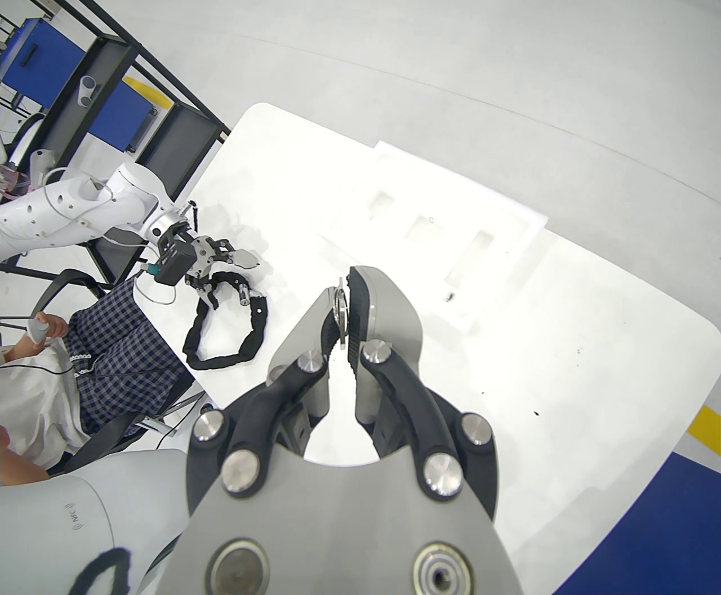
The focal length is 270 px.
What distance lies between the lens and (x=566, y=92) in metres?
1.034

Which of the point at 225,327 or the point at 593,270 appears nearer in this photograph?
the point at 593,270

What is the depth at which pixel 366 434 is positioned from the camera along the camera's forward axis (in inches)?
17.30

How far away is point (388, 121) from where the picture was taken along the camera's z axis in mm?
1265

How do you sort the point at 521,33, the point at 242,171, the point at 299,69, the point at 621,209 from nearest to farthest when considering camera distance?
the point at 242,171, the point at 621,209, the point at 521,33, the point at 299,69

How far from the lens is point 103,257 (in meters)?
1.118

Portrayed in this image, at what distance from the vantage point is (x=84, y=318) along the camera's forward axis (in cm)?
76.1

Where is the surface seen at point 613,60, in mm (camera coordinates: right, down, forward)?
(1080, -930, 989)

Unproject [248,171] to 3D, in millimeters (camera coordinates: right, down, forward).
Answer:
(-248, -261, 621)

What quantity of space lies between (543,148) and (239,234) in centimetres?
117.4

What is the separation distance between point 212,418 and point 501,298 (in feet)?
1.427

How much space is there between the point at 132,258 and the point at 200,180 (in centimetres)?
63.4

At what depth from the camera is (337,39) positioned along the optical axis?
4.786ft

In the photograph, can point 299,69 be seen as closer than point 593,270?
No

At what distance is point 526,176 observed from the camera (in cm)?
103.1

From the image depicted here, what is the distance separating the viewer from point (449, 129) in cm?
116.5

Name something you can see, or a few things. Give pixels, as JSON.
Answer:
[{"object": "small metal key", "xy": [338, 298]}]

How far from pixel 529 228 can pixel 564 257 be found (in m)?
0.077
